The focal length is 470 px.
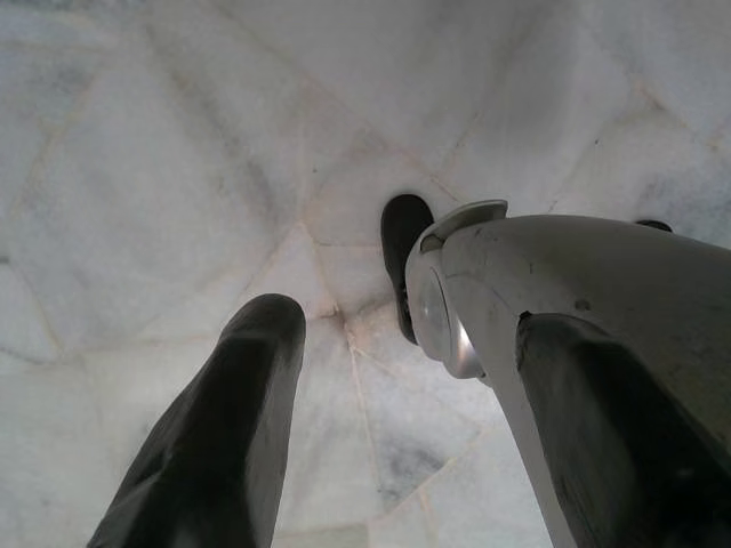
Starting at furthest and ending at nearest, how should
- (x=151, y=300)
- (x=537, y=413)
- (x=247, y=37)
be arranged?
(x=151, y=300), (x=247, y=37), (x=537, y=413)

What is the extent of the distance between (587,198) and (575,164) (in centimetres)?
4.7

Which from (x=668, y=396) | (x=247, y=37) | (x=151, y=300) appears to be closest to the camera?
(x=668, y=396)

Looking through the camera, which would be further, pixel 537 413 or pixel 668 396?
pixel 537 413

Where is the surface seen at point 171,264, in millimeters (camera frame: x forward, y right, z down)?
(620, -264, -12)

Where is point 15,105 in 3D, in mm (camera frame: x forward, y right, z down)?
(584, -447, -212)

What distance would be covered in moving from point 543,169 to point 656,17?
0.227 metres

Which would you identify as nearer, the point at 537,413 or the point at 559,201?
the point at 537,413

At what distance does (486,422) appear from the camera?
2.154 ft

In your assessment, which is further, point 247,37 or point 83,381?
point 83,381

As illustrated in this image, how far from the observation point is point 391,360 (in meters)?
0.642

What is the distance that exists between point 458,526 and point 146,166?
0.668 m

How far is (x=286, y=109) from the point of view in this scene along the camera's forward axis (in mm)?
587

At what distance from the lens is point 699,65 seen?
1.915 ft

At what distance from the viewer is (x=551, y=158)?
600 mm

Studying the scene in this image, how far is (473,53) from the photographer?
0.578 meters

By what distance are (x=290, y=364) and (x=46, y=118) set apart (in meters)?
0.672

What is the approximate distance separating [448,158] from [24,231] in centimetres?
56.7

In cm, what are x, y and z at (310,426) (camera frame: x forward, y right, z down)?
(65.7, -8.4, 21.7)

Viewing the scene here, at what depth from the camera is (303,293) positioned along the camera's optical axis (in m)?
0.626

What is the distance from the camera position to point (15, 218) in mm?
610

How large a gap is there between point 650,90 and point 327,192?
0.433m

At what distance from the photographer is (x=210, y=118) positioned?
58.8cm
